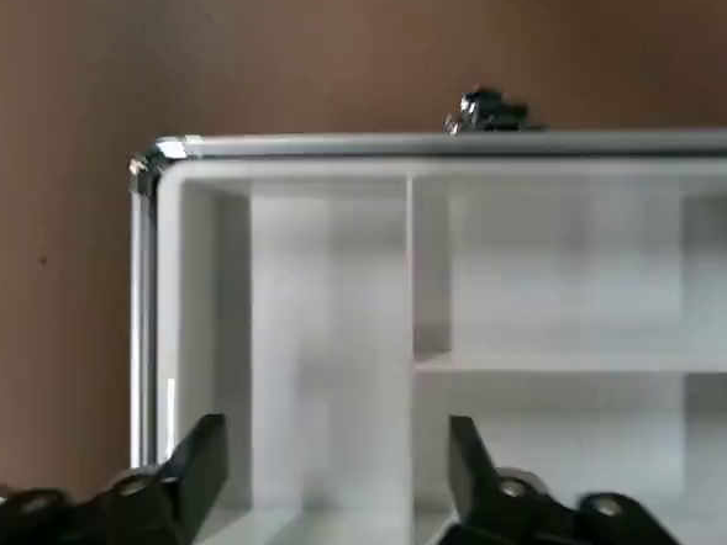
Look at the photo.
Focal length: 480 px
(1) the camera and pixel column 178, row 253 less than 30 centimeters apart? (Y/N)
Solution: Y
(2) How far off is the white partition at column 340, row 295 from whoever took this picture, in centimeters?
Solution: It's roughly 20.8 centimeters from the lens.
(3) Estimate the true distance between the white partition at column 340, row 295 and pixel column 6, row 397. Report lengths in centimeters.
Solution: ~22.3 centimeters
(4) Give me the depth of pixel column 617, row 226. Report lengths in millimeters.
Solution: About 204 millimeters from the camera.
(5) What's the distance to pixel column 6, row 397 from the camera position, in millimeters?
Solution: Roughly 281 millimeters.
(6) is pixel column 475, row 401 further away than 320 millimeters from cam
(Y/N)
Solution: N
